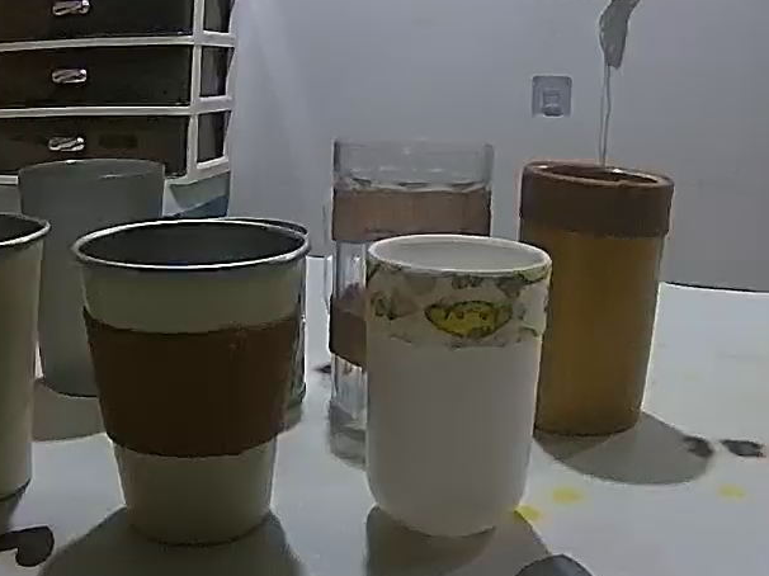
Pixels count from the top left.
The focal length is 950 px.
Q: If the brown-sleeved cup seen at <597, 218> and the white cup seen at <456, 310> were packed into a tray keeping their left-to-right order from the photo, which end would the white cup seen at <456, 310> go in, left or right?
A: left
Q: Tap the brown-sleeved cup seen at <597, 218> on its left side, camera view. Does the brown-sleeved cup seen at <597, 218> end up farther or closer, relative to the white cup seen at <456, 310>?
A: farther
